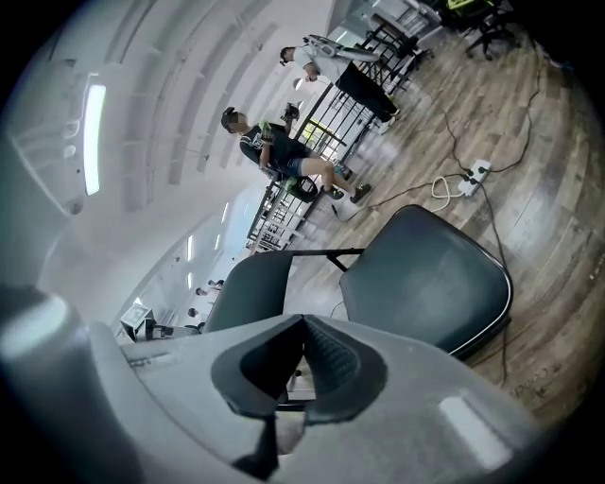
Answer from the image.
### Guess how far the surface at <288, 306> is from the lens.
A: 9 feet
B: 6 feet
B

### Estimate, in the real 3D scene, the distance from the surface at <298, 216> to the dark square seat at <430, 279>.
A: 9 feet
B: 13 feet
A

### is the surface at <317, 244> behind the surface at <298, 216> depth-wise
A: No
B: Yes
A

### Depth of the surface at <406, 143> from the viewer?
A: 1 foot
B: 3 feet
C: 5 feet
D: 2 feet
B

